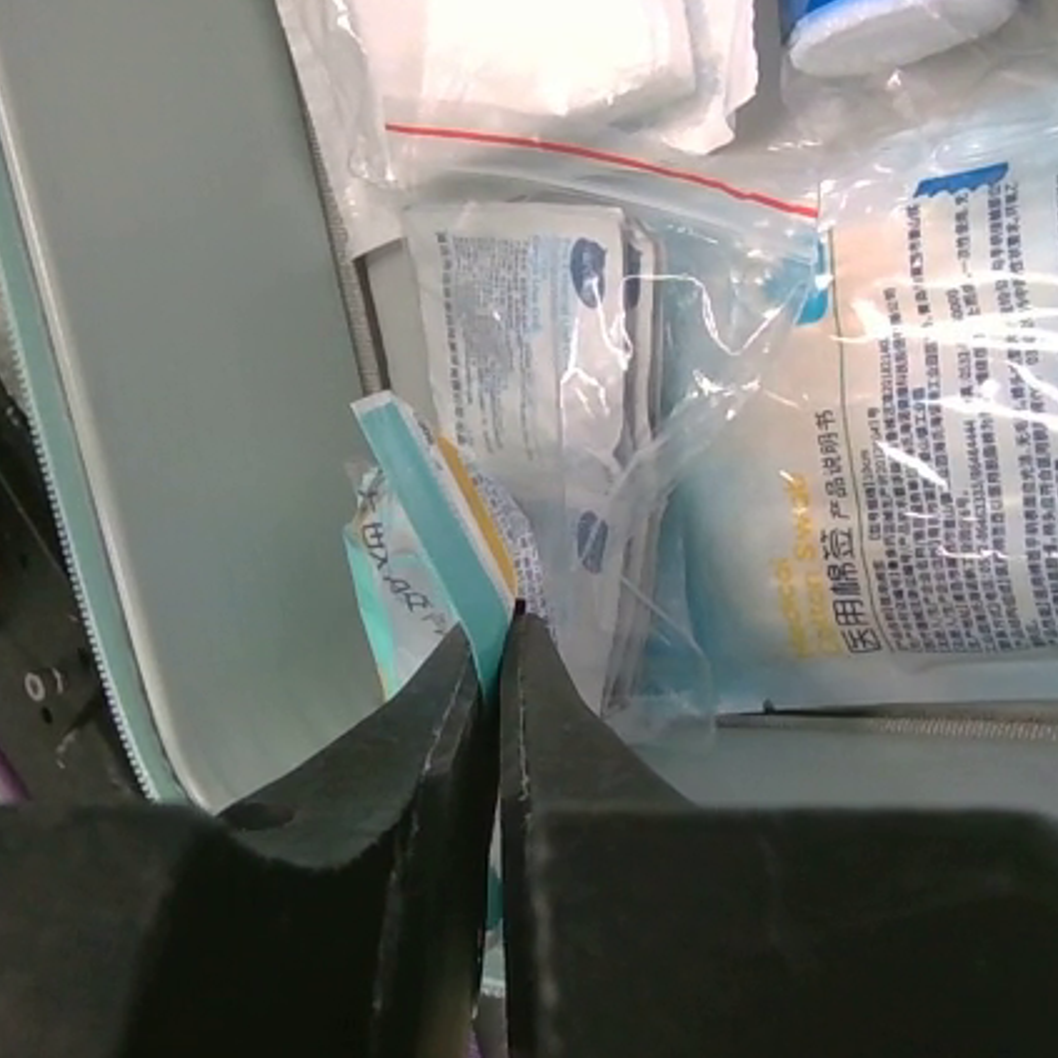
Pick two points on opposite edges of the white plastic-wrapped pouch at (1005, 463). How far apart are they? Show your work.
Real span ≈ 8.7 cm
Opposite edges: (992, 115), (1014, 700)
Apparent span = √((1014 − 992)² + (700 − 115)²) = 585 px
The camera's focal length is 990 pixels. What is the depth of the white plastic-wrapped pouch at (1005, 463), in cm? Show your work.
Distance = focal length × real span / apparent span = 990 × 8.7 / 585 = 14.7 cm
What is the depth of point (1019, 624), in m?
0.145
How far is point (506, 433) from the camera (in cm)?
18.9
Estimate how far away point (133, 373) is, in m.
0.173
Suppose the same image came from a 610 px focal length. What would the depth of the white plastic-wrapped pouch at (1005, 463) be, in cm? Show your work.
Distance = focal length × real span / apparent span = 610 × 8.7 / 585 = 9.1 cm
